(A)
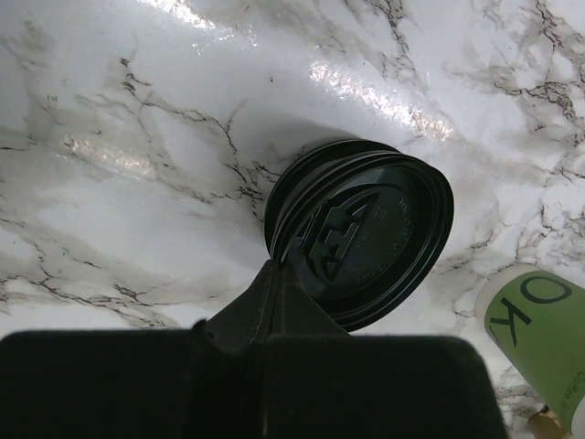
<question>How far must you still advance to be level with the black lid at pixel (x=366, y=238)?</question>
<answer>2.9 cm.</answer>
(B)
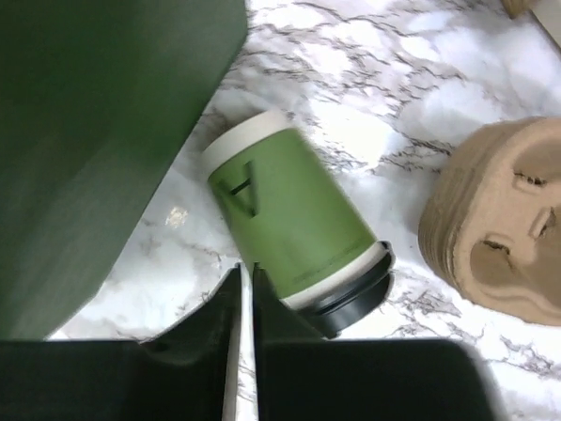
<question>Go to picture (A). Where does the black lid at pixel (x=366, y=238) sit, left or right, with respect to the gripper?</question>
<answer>Right.</answer>
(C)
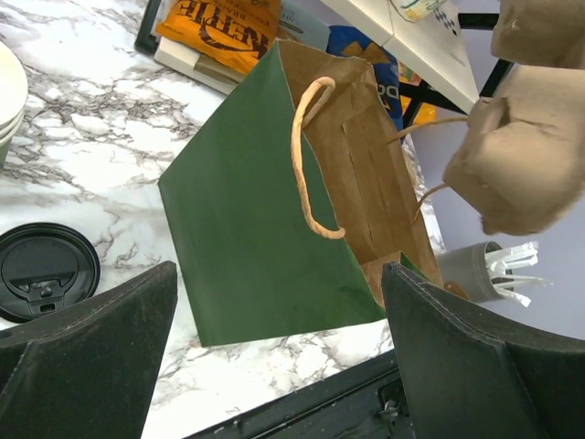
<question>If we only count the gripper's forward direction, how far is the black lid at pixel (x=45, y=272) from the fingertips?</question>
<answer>9.6 cm.</answer>
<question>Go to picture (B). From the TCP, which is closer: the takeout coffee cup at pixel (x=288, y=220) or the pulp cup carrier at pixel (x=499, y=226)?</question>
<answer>The takeout coffee cup.</answer>
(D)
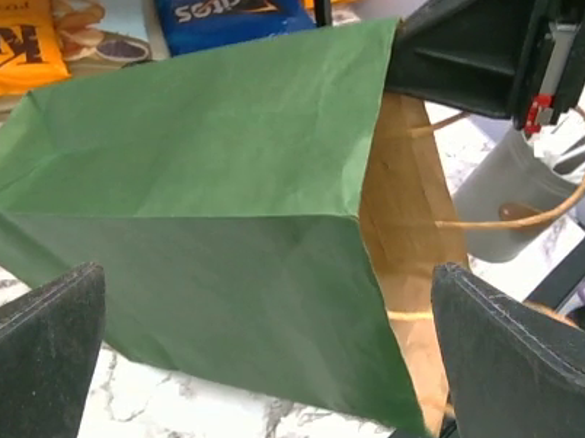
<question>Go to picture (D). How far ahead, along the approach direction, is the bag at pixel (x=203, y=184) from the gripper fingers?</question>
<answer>9.0 cm.</answer>
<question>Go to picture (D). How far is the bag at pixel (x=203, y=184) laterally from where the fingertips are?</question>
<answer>3.4 cm to the left.</answer>
